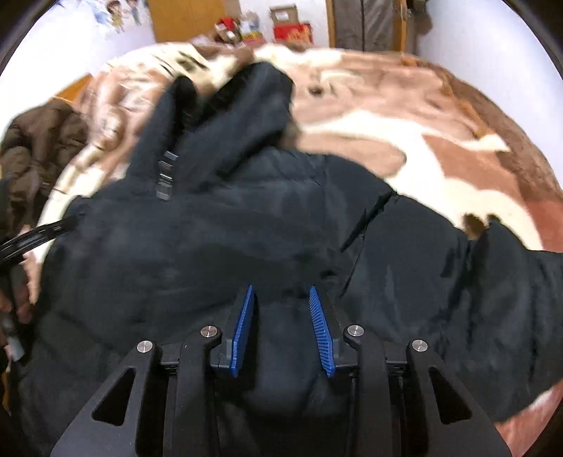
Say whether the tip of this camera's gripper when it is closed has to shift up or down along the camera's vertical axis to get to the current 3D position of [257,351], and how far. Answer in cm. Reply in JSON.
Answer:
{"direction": "down", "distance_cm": 3.0}

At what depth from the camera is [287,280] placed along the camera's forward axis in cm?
13.6

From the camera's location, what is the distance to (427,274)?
0.118 meters

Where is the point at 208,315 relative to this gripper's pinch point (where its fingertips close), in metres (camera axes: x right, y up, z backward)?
(-0.049, -0.016, -0.001)

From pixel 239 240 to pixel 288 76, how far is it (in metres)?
0.212

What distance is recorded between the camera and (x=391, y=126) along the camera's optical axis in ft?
0.895

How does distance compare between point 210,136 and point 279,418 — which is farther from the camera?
point 210,136

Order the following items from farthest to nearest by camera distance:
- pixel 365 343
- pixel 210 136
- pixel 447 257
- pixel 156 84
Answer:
pixel 156 84 > pixel 210 136 > pixel 447 257 > pixel 365 343

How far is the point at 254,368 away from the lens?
0.104 metres

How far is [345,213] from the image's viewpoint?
153 millimetres

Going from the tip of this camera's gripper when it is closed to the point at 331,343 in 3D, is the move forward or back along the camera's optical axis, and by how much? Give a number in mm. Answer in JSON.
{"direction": "back", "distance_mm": 56}

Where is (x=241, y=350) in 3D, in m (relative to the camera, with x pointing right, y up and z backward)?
(-0.015, -0.045, -0.075)

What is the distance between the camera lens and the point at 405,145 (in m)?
0.239

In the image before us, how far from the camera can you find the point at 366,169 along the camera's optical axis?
17.2cm

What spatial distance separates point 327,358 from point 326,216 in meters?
0.104

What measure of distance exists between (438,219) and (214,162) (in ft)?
0.673

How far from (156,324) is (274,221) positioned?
118 millimetres

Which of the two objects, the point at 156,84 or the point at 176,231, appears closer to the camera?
the point at 176,231

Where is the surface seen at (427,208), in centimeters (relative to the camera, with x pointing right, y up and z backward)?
(12.4, 2.3, -15.0)

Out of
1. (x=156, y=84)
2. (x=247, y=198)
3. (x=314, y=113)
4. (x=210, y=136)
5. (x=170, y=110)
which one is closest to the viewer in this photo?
(x=247, y=198)

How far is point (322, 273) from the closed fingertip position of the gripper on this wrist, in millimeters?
29

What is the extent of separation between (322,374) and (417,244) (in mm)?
108

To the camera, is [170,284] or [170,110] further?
[170,110]

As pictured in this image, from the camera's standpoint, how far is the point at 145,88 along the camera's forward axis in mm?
391

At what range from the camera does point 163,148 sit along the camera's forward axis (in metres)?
0.253

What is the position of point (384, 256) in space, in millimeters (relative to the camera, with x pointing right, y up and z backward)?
(70, -14, -133)

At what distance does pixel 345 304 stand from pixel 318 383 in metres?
0.051
